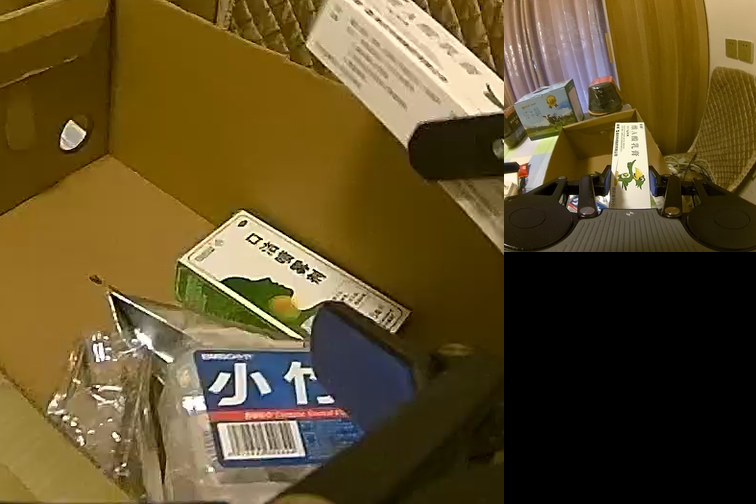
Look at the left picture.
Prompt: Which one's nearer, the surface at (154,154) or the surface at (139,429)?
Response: surface at (139,429)

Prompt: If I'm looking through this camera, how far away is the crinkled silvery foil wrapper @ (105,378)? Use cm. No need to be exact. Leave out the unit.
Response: 26

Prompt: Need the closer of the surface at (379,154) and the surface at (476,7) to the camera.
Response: surface at (379,154)

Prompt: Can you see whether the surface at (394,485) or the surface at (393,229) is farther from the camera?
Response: surface at (393,229)

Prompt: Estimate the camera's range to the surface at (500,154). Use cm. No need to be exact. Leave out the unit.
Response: 20

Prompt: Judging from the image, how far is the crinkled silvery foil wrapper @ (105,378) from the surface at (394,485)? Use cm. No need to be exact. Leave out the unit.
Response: 20

